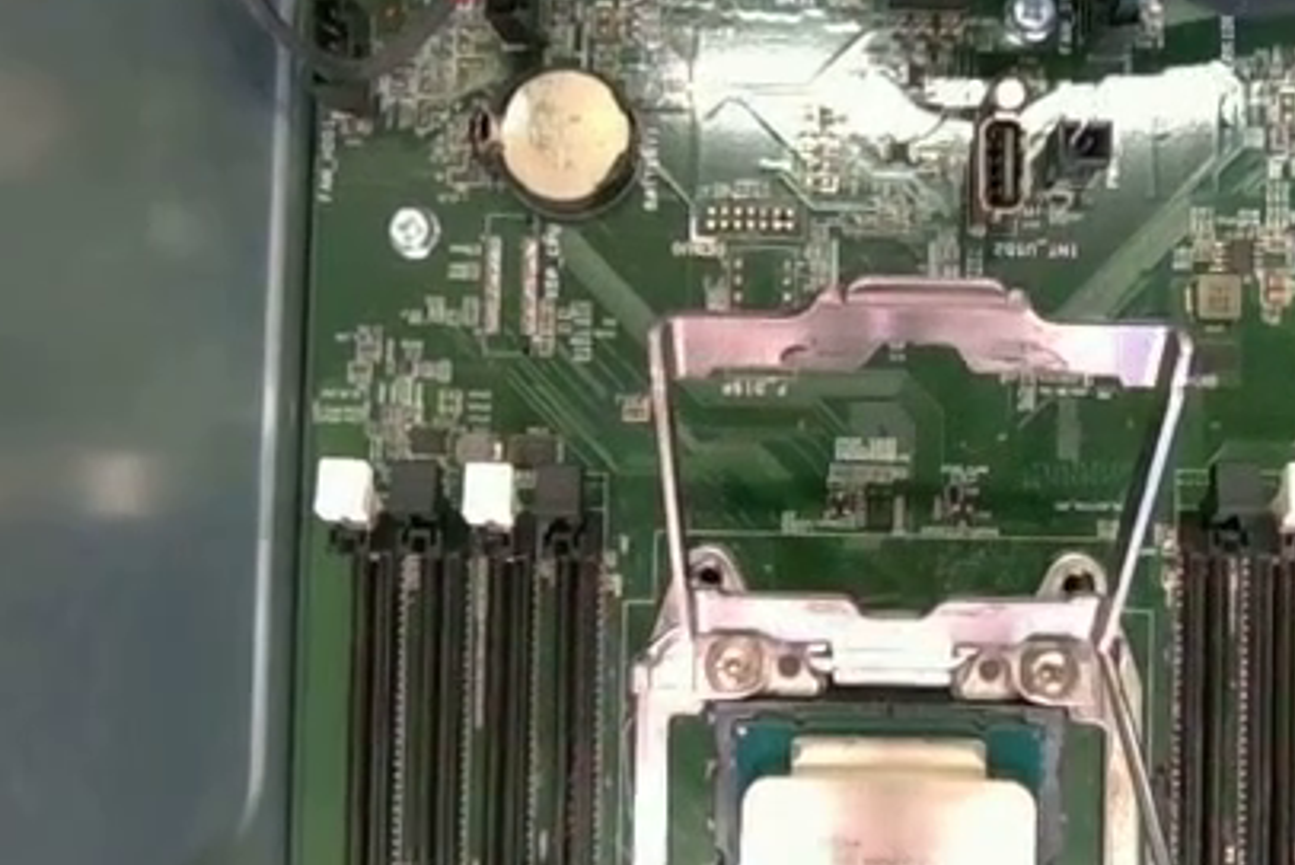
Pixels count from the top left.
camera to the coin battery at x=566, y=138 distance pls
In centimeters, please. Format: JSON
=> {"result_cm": 18.9}
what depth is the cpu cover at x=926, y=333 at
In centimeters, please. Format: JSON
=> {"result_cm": 14.1}
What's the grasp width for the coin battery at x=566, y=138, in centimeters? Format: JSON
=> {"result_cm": 2.1}
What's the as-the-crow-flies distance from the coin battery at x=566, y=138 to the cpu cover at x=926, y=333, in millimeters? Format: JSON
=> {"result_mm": 76}
